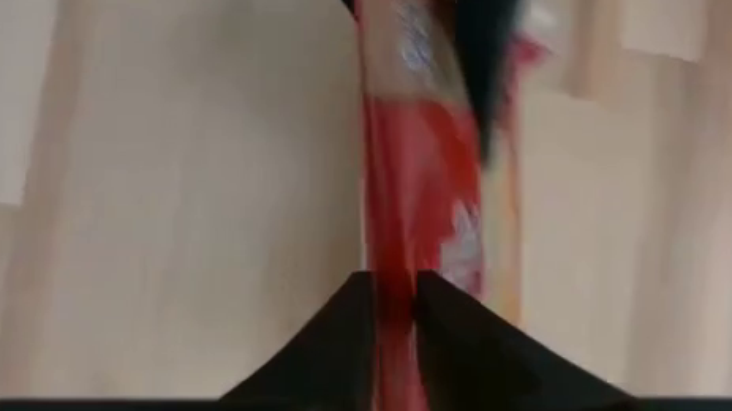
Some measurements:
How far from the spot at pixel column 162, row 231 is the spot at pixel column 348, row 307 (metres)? 0.136 m.
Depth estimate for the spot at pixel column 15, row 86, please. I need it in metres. 0.193 m.
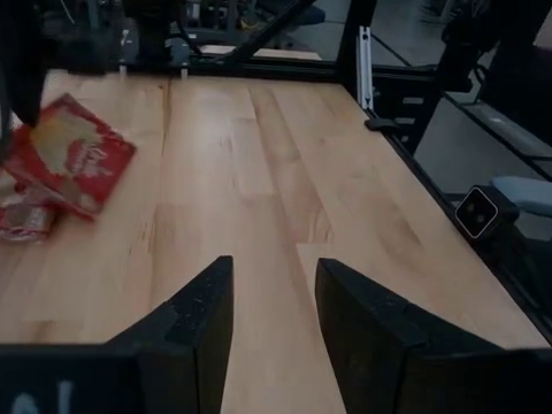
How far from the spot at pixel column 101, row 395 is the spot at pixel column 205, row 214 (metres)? 0.354 m.
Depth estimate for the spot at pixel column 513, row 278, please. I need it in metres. 0.372 m.
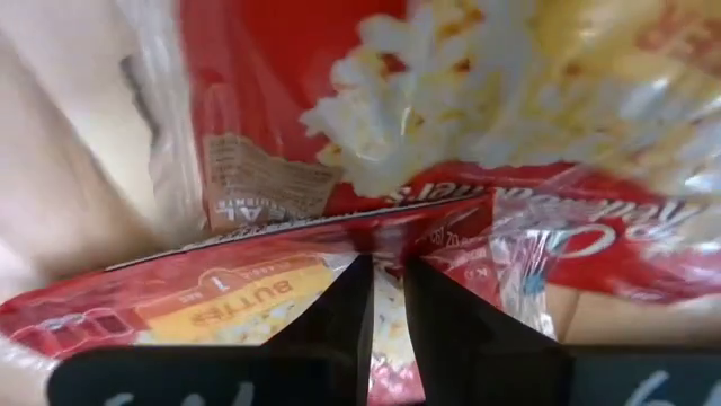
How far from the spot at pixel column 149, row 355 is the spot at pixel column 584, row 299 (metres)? 0.139 m.
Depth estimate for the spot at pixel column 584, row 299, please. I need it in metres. 0.129 m.
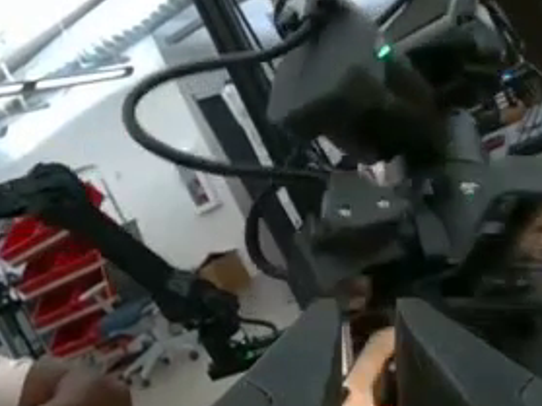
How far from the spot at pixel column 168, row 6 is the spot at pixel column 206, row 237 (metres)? 1.897 m.
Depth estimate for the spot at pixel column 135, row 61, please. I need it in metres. 5.252 m.
